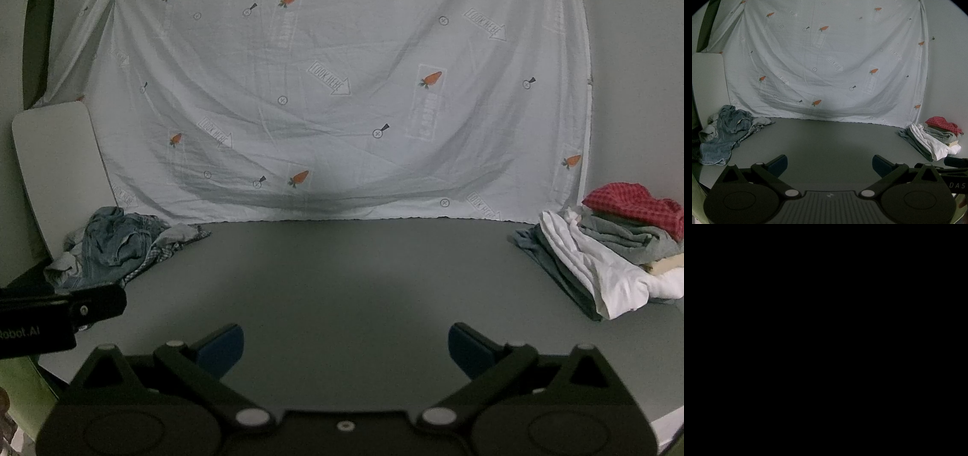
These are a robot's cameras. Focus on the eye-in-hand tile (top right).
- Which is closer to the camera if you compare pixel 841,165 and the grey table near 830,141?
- Pixel 841,165
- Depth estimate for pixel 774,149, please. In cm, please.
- 55.1 cm
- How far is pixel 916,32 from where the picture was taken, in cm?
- 68.8 cm
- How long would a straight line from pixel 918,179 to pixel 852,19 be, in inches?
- 37.6 in
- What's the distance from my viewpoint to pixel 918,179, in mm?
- 63 mm
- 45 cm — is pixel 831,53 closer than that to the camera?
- No
